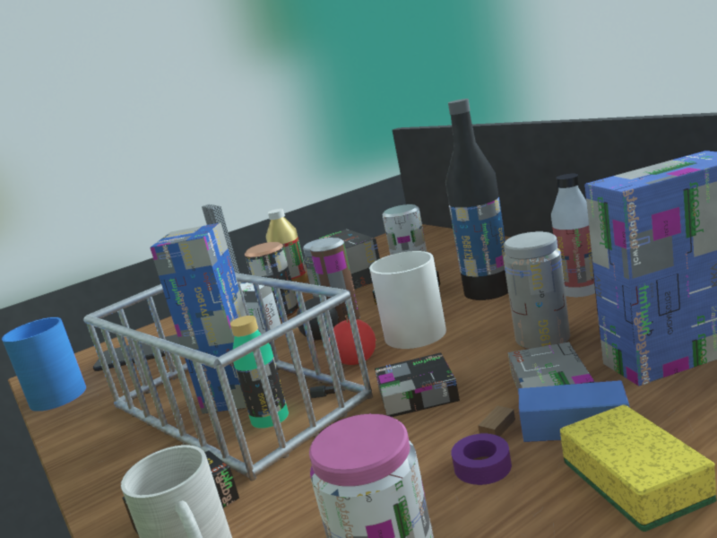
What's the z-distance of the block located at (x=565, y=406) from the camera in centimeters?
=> ~64.3cm.
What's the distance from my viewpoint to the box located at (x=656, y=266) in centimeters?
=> ~68.2cm.
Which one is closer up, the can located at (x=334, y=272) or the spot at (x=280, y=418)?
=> The spot at (x=280, y=418).
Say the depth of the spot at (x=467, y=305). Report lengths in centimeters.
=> ~102.5cm.
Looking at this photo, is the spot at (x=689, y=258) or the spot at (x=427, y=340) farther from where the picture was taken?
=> The spot at (x=427, y=340).
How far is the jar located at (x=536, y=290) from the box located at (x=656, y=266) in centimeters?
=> ~15.4cm.
